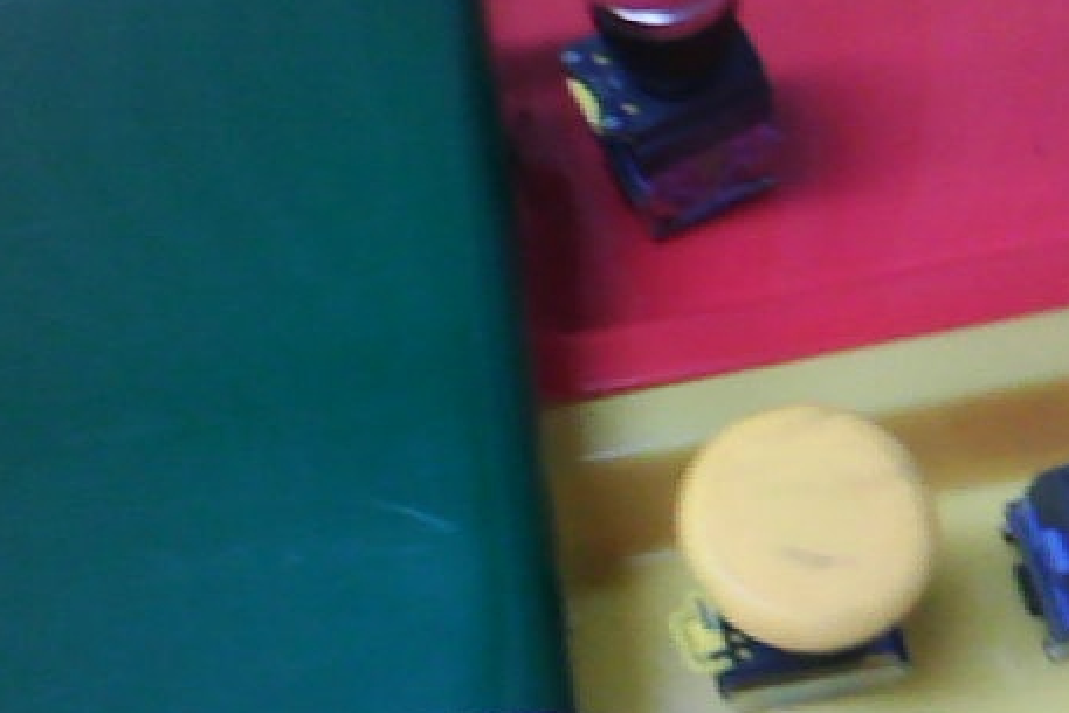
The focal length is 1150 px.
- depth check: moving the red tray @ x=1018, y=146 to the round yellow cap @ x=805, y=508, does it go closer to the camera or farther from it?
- closer
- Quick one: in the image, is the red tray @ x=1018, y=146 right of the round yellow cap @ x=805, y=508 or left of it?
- right
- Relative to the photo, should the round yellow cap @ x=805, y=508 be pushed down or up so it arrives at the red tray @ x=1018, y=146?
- up
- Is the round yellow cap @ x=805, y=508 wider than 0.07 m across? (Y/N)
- N
